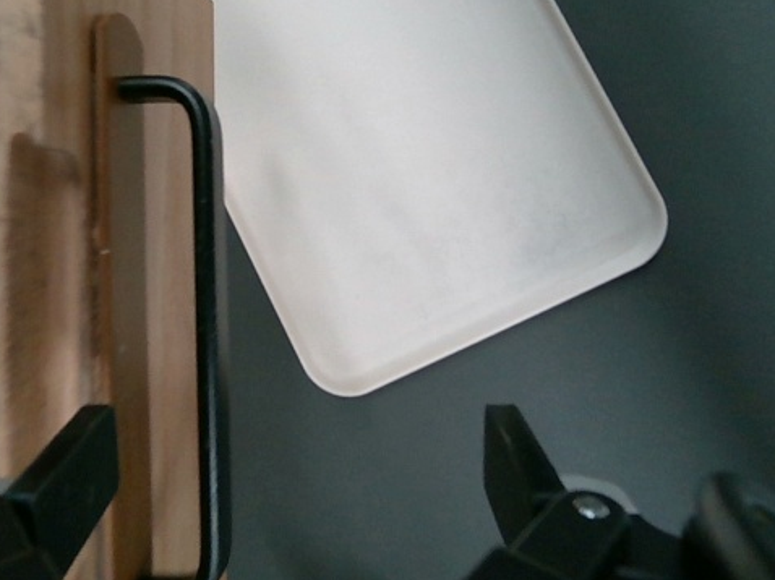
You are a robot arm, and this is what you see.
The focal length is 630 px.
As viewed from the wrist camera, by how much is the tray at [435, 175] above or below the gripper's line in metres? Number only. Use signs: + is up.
+0.03

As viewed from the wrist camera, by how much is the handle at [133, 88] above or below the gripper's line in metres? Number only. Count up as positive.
+0.08

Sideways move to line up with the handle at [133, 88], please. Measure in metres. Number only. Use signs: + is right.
-0.05

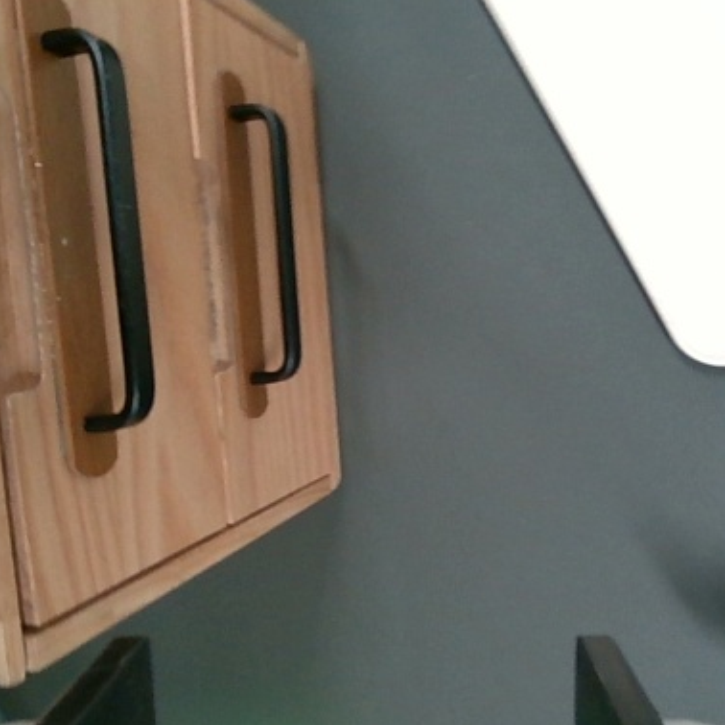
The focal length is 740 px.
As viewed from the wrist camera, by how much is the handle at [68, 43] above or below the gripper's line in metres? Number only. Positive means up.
+0.18

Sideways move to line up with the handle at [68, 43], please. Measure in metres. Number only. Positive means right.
-0.13

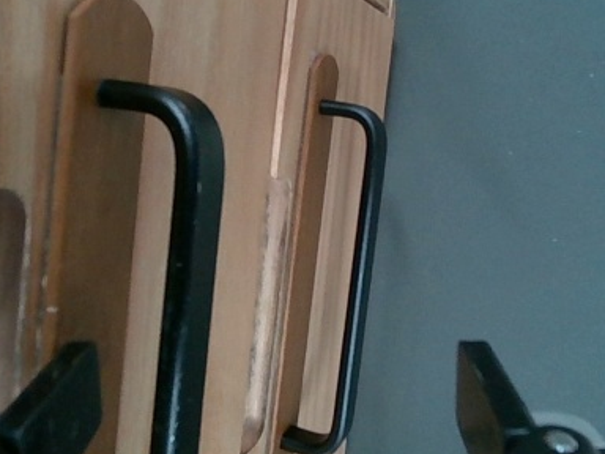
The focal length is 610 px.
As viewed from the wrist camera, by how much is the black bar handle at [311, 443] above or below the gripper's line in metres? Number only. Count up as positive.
-0.11

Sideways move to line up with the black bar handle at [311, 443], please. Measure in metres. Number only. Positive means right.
+0.01

